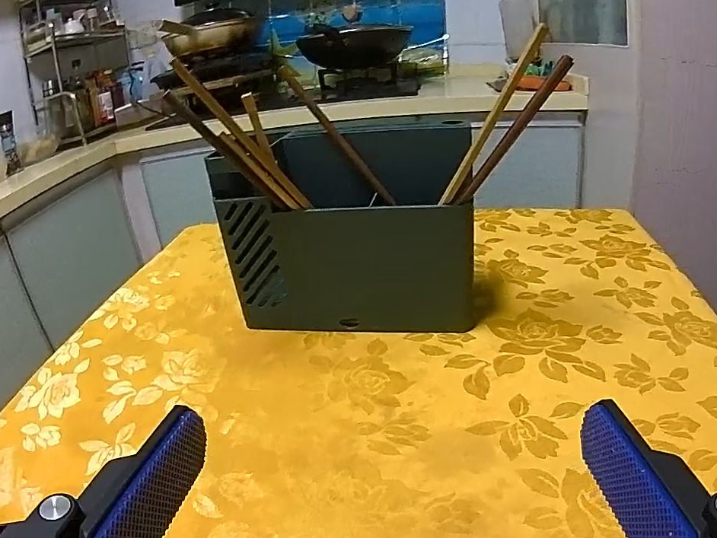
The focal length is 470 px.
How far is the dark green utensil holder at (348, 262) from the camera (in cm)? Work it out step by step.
Physical size: about 15.0 cm
Edge pixels: (339, 152), (344, 329)
Size in pixels = sqrt((344 - 339)^2 + (329 - 152)^2) = 177 px
Distance = focal length * physical size / size in pixels = 470 * 15.0 / 177 = 39.8 cm
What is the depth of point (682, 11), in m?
0.598
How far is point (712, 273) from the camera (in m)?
0.831
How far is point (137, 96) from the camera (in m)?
1.352
